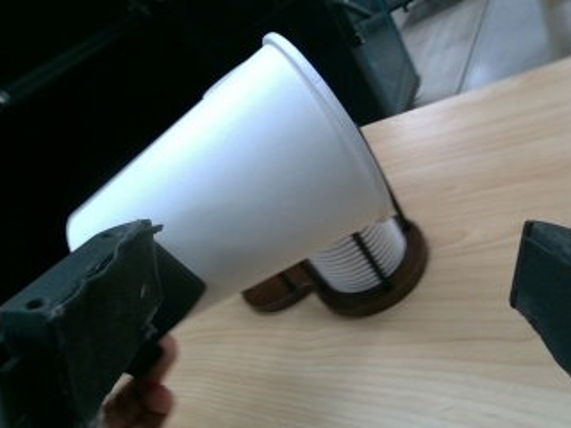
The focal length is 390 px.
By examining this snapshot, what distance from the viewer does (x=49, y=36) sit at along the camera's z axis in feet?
3.717

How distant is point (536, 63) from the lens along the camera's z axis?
5.425ft

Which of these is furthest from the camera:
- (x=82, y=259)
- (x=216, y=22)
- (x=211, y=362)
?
(x=216, y=22)

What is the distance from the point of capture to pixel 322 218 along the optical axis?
12.0 centimetres

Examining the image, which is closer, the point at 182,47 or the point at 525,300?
the point at 525,300

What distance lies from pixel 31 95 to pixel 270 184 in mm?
1232

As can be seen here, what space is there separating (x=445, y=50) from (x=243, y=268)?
8.620 ft

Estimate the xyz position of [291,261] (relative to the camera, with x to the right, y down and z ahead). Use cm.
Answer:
(0.2, 1.6, 13.4)

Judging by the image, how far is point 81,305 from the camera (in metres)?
0.063

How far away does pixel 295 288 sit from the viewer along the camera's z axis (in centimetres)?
36.6

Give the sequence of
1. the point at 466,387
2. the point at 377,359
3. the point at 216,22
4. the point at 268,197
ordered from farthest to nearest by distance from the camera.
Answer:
the point at 216,22, the point at 377,359, the point at 466,387, the point at 268,197

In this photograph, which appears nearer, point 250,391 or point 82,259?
point 82,259

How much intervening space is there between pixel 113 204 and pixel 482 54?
92.54 inches

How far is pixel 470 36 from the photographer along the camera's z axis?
227.5cm

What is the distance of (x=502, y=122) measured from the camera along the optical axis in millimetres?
387

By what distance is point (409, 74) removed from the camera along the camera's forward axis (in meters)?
1.974

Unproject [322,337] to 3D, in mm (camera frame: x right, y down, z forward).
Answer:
(30, 102, 317)

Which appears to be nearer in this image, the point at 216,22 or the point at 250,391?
the point at 250,391

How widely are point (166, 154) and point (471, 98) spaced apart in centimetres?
44.0

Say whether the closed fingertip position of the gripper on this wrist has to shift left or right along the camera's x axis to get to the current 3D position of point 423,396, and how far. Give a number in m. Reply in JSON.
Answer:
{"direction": "right", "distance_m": 0.071}

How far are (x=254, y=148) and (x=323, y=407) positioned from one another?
0.729 feet

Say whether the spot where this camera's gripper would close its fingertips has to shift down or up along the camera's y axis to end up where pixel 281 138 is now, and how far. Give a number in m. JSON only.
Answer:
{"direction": "up", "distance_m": 0.028}

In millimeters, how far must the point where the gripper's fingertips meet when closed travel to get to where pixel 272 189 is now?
22

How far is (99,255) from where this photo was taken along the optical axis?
0.073 metres

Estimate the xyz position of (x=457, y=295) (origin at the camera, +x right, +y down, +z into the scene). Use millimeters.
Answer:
(123, 58, 271)

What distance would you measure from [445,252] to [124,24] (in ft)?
4.245

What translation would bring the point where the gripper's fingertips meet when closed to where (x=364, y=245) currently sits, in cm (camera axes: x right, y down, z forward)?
(4.3, 1.6, 16.3)
